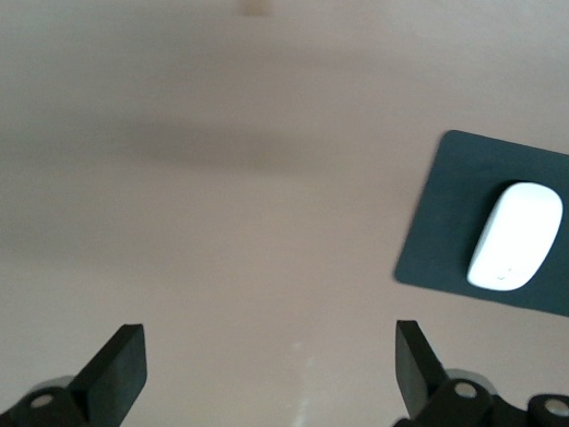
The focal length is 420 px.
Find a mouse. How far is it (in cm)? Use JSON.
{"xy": [522, 225], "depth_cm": 36.5}
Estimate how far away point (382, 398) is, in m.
0.48
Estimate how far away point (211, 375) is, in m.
0.48
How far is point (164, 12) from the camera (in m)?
0.33
